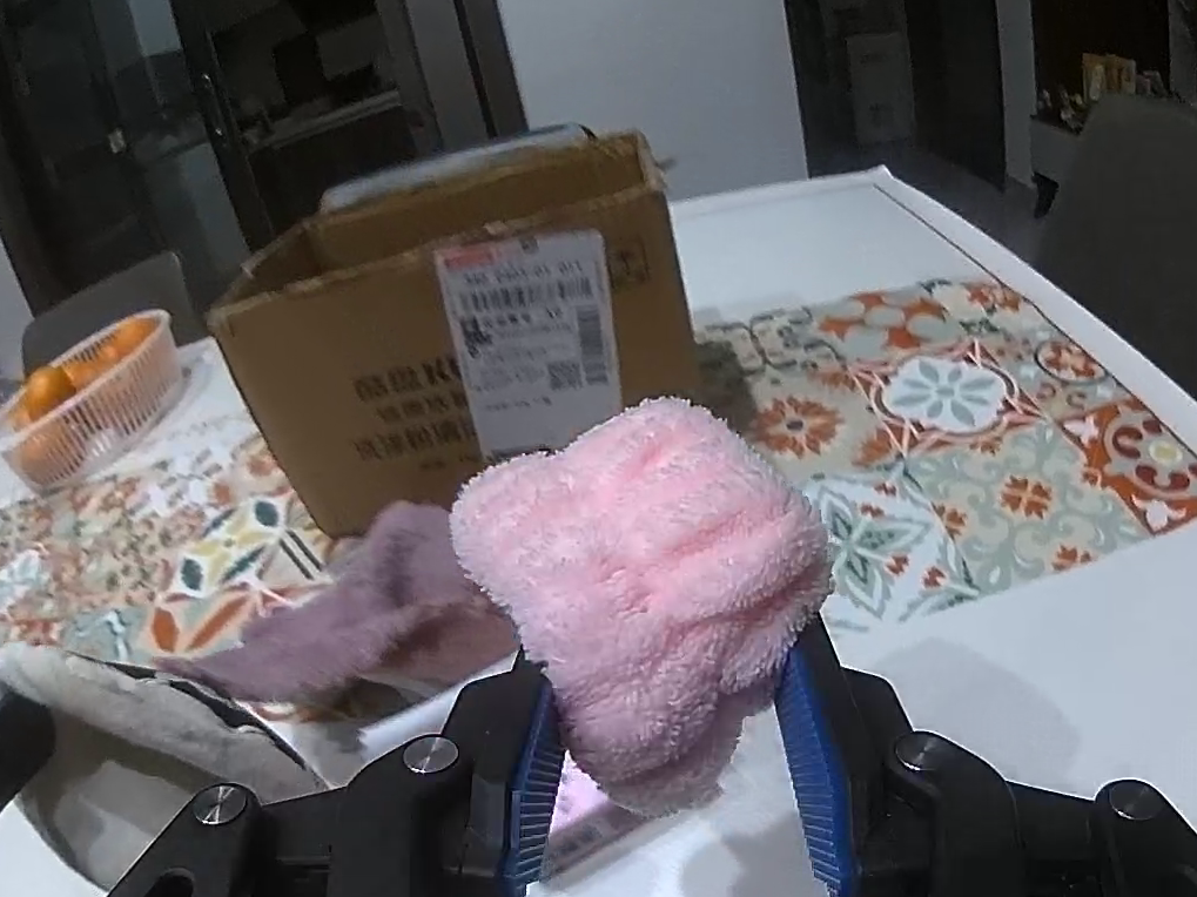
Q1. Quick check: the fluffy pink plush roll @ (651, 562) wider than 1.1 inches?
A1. yes

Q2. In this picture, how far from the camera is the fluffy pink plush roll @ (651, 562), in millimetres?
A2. 108 millimetres

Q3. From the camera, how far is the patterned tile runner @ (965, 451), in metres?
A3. 0.351 metres

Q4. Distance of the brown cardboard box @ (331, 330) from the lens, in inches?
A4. 12.2 inches

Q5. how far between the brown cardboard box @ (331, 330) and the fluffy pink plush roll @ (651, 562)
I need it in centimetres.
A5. 26.3 centimetres

